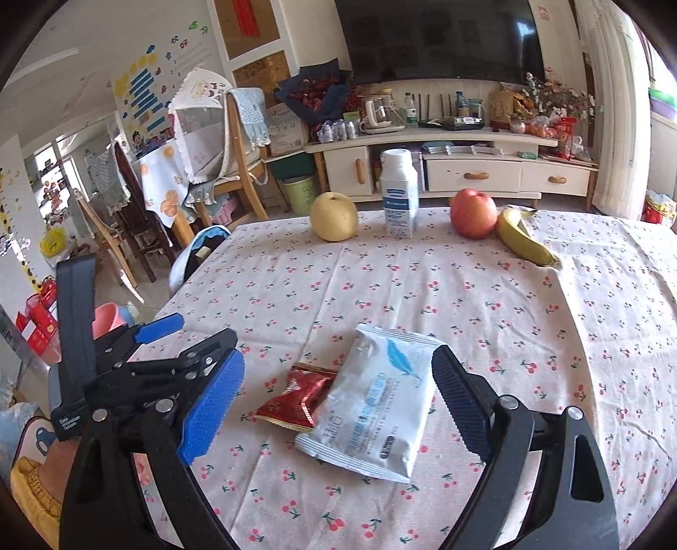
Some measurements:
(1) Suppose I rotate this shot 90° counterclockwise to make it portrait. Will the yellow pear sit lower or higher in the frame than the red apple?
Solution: lower
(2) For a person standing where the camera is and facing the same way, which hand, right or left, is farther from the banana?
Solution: left
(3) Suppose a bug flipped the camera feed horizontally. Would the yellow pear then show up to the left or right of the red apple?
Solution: right
